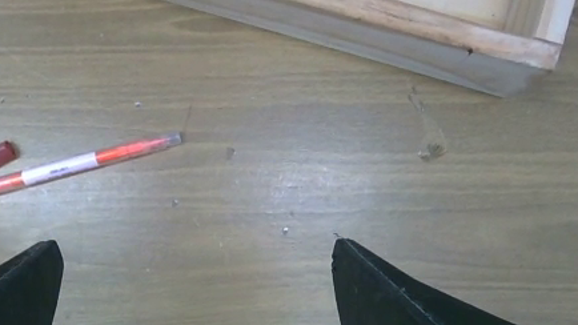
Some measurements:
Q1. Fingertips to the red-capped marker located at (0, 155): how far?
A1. 228 mm

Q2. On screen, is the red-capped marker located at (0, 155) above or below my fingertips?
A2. above

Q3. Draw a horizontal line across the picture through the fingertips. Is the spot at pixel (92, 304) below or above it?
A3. below

